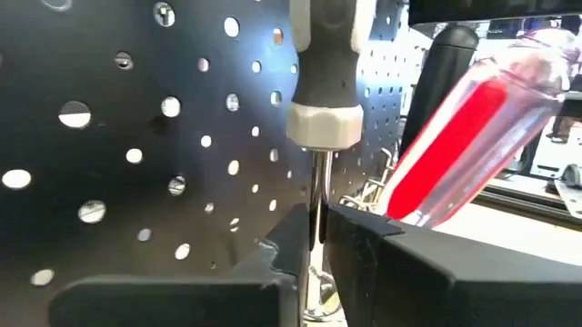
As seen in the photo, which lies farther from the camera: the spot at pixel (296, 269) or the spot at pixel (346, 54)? The spot at pixel (346, 54).
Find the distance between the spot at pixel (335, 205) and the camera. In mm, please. 99 millimetres.
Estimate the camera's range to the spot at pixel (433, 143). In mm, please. 129 millimetres.
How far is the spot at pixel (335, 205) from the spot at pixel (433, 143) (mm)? 61 millimetres.
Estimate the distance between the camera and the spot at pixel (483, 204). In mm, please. 465 millimetres.
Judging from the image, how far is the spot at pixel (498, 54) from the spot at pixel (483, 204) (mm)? 424 millimetres.
